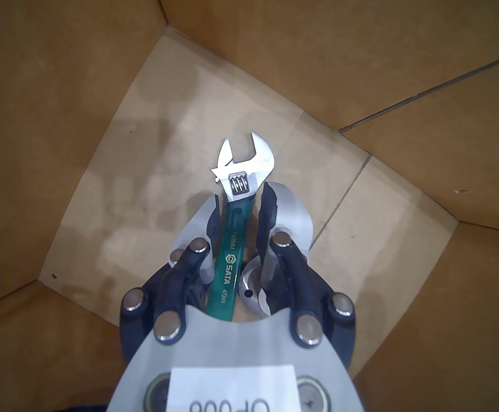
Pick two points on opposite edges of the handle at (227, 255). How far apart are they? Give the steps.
Physical span ≈ 1.7 cm
Edges: (218, 253), (242, 258)
Apparent span = sqrt((242 - 218)^2 + (258 - 253)^2) = 25 px
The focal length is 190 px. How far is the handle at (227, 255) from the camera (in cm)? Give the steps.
Depth = focal length * physical span / apparent span = 190 * 1.7 / 25 = 12.9 cm
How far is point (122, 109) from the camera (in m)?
0.129
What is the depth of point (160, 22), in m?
0.117
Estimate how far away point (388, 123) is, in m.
0.100
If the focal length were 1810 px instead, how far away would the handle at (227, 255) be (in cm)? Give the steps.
Depth = focal length * physical span / apparent span = 1810 * 1.7 / 25 = 123.1 cm
